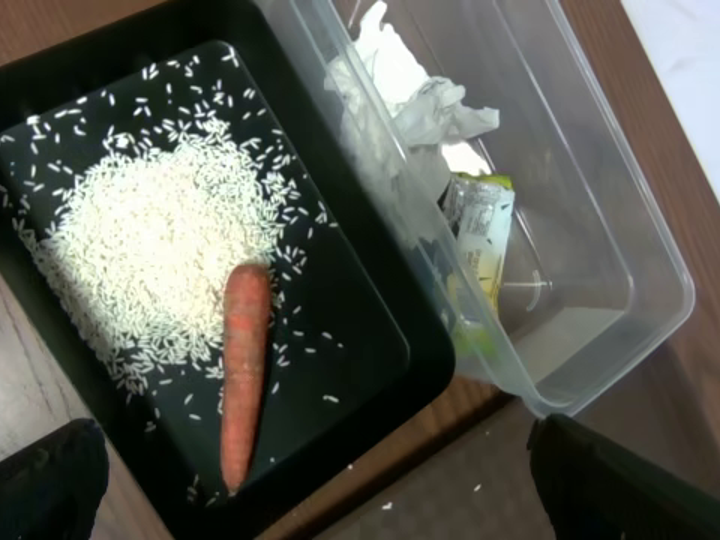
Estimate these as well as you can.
Q: What's the 3D distance pixel (510, 81) to pixel (692, 363)?
A. 0.136 metres
B. 0.065 metres
C. 0.603 metres
D. 0.287 metres
A: D
Q: Pixel (692, 363): how much farther than pixel (444, 24)?
A. 0.093 metres
B. 0.045 metres
C. 0.065 metres
D. 0.031 metres
A: A
Q: closest to cam between pixel (701, 233) and pixel (510, 81)?
A. pixel (510, 81)
B. pixel (701, 233)
A: A
